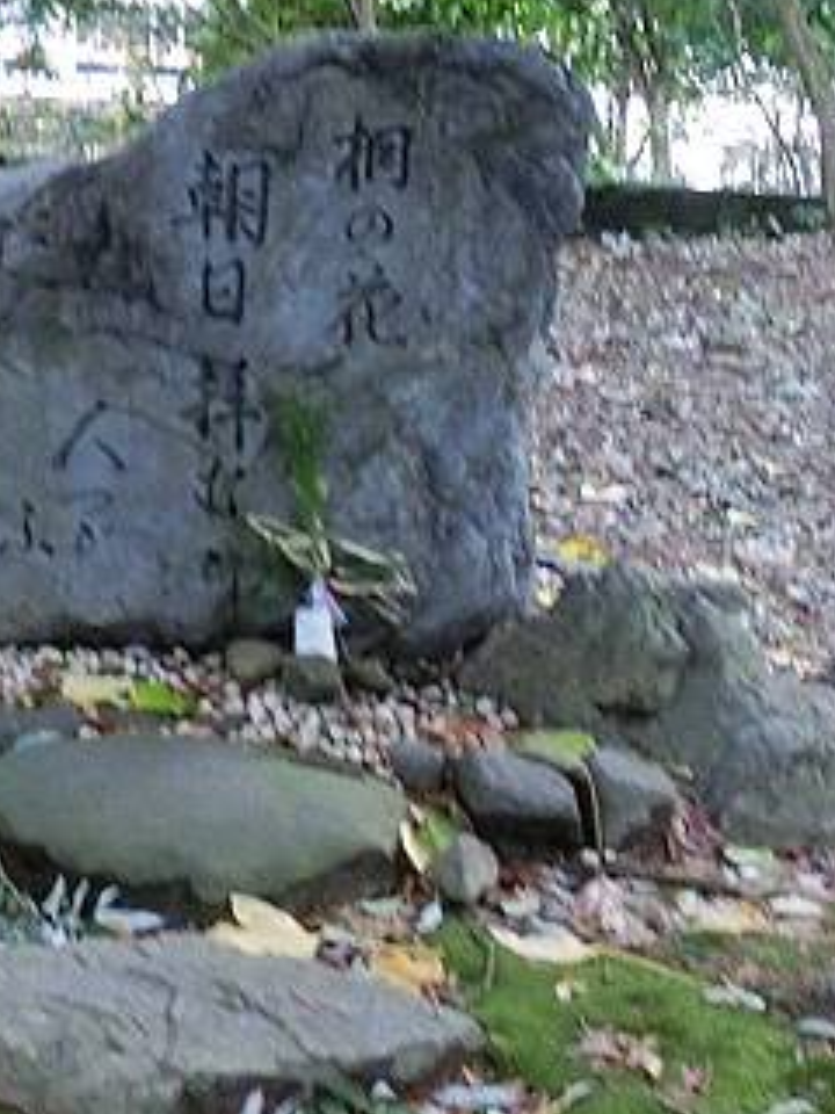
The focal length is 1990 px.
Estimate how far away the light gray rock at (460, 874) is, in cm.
384.4
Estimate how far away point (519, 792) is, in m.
4.10
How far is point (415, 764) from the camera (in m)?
4.30
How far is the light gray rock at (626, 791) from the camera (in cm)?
416.8
